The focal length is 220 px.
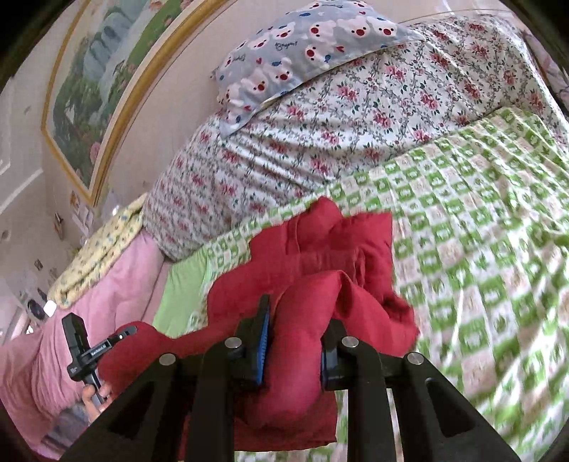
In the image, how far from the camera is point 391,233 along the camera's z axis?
359 millimetres

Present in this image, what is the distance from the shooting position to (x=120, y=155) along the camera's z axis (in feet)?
2.894

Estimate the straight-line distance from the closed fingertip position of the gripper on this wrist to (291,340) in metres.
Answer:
0.045

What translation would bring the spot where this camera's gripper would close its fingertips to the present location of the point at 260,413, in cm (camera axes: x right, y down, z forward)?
(-1.2, 3.1, -6.2)

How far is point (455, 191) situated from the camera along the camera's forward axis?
333 mm

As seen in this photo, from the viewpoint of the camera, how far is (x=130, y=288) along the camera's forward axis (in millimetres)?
697

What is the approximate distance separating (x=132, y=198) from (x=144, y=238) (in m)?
0.470

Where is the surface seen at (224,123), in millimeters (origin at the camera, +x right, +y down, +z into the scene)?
(-180, -339, 536)

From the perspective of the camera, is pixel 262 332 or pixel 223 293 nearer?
pixel 262 332

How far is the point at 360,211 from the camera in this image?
486mm

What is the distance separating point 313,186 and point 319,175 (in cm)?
4.0

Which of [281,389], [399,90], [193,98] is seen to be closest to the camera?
[281,389]

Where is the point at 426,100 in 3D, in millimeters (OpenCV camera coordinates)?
(350, -363, 383)

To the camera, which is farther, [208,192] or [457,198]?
[208,192]

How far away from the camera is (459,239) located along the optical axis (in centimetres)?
27.1

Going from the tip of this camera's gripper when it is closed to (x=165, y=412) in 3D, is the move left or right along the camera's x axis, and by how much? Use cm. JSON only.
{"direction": "left", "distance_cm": 3.9}

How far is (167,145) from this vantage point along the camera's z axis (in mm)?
817

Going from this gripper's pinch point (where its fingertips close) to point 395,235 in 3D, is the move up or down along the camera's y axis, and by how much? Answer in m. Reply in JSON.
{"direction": "up", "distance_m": 0.052}

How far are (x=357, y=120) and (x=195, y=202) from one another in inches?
22.37

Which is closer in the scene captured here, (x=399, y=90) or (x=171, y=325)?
(x=399, y=90)

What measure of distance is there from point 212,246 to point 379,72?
801 millimetres

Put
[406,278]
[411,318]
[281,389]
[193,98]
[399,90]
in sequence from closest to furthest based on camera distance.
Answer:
[281,389]
[411,318]
[406,278]
[399,90]
[193,98]

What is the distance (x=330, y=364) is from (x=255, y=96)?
0.600 meters

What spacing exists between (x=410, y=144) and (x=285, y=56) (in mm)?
382

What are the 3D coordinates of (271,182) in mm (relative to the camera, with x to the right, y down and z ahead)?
(-48, -174, 611)

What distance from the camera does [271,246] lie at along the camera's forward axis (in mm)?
561

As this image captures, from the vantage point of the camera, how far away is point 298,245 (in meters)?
0.515
